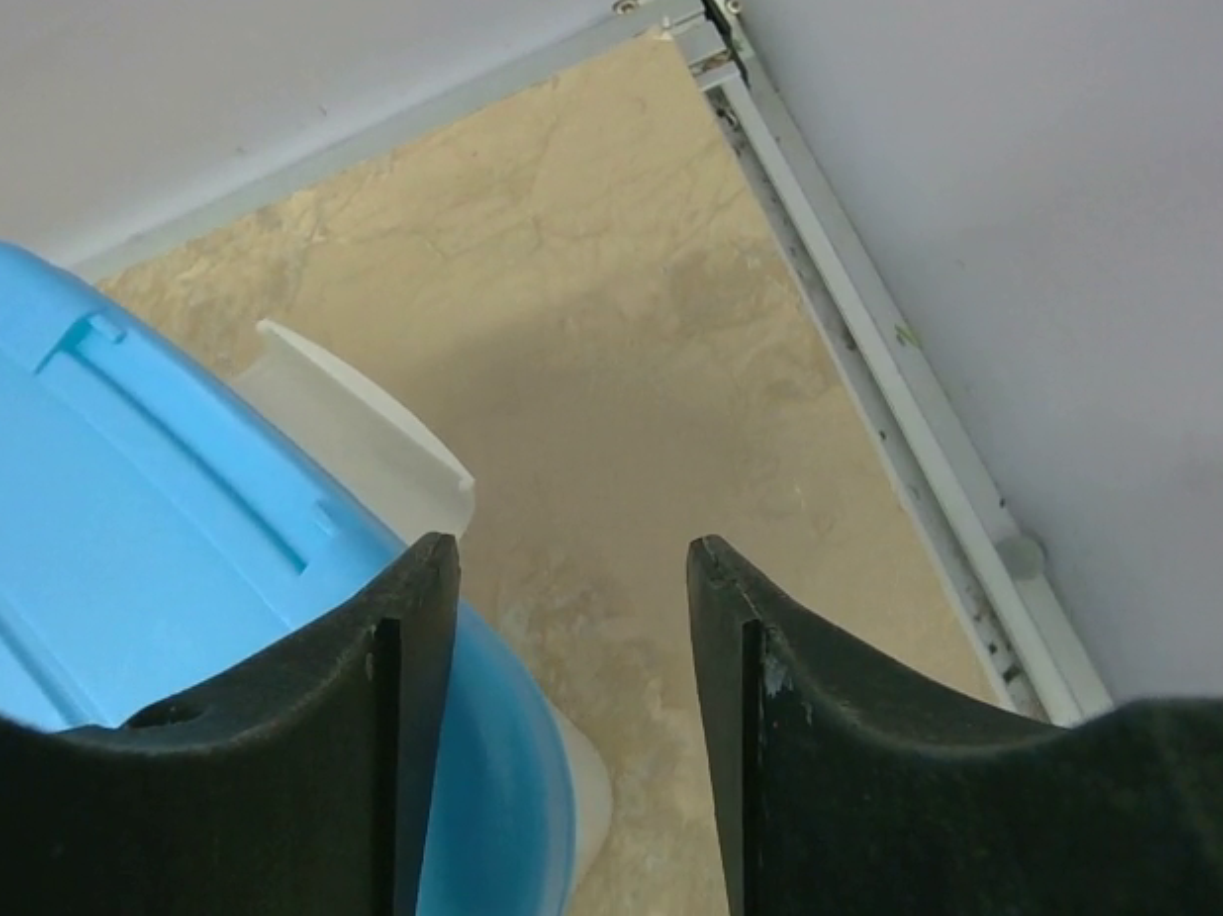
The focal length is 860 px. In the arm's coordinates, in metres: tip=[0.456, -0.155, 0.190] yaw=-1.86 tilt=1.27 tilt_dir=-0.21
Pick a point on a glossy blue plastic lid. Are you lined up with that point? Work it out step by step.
Glossy blue plastic lid: at (36, 533)
Where the gripper would land, going straight down: (707, 671)
Offset right in the image ≈ -0.120 m
Offset up in the image ≈ 0.012 m
Image right, in the arm's axes = (cos(yaw), sin(yaw)) = (cos(-1.86), sin(-1.86)) = (-0.285, -0.958)
Image up, in the arm's axes = (-sin(yaw), cos(yaw)) = (0.958, -0.285)
Move = offset right × image right + offset up × image up = -0.120 × (-0.285, -0.958) + 0.012 × (0.958, -0.285) = (0.046, 0.112) m
New position = tip + move = (0.456, -0.155) + (0.046, 0.112) = (0.502, -0.043) m
Distance to move = √(0.046² + 0.112²) = 0.121 m
Lined up (within 0.02 m)? 0.121 ≥ 0.02, so no
